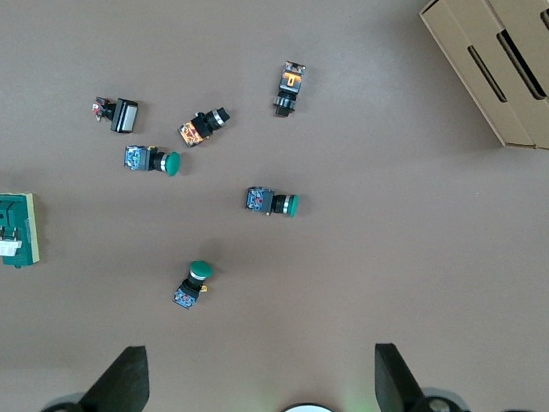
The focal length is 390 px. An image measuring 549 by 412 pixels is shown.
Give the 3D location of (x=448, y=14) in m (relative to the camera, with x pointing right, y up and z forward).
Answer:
(0.223, 0.246, 0.488)

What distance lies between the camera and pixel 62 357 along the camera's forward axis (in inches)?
28.53

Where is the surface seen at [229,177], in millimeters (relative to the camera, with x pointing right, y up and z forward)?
(-72, 46, 631)

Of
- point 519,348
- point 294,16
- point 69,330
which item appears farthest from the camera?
point 69,330

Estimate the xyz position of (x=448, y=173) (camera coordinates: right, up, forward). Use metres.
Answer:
(0.277, 0.052, 0.605)

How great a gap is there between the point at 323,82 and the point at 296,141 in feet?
0.32

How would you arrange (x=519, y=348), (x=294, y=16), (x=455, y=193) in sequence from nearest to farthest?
(x=294, y=16)
(x=455, y=193)
(x=519, y=348)

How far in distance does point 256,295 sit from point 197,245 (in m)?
0.13

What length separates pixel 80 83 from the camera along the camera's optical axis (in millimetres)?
615

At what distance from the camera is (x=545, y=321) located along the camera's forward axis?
2.119ft

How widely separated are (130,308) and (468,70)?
0.67 meters

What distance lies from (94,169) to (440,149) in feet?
1.83

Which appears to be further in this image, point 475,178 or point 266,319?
point 266,319

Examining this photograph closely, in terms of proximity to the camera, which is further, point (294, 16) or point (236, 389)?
point (236, 389)

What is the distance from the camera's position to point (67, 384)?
0.74m

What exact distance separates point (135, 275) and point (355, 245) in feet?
1.26

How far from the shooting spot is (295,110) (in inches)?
23.67

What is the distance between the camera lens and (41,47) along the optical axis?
60.8 centimetres

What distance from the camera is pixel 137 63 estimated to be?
1.978 ft

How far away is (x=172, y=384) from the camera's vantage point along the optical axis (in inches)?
28.39

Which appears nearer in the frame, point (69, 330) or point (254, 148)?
point (254, 148)

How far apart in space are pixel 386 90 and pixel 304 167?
0.563ft

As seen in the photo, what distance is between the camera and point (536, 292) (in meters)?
0.64
